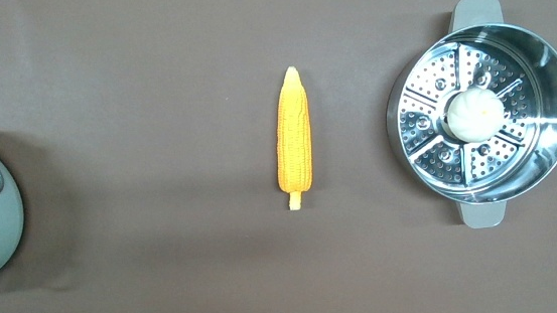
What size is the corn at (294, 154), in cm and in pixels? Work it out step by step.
Real size ≈ 21.1 cm
Endpoints: (291, 66), (296, 209)
Apparent size = √((296 − 291)² + (209 − 66)²) = 143 px
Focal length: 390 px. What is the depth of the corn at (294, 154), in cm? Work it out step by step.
Depth = focal length × real size ÷ apparent size = 390 × 21.1 ÷ 143 = 57.5 cm
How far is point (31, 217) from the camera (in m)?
0.62
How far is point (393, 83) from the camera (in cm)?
58.2
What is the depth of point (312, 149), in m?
0.60
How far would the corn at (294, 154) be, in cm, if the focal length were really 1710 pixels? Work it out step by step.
Depth = focal length × real size ÷ apparent size = 1710 × 21.1 ÷ 143 = 252.3 cm
